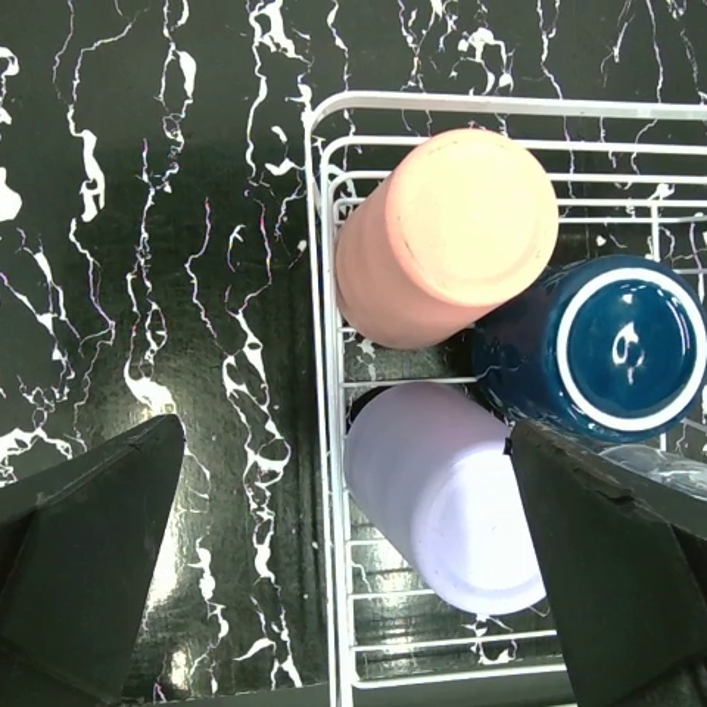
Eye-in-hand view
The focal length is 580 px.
Ranking the objects by how close they appear to the image's bottom edge, closest first, does the blue cup at (597, 354) rank above the salmon-pink cup at (452, 236)?
A: no B: yes
B
Suppose the salmon-pink cup at (452, 236) stays put and the blue cup at (597, 354) is blown away from it. Would the blue cup at (597, 354) drift to the right in the photo?
A: no B: yes
B
Which word wrongly describes where the blue cup at (597, 354) is relative to the salmon-pink cup at (452, 236), left or right?
A: left B: right
A
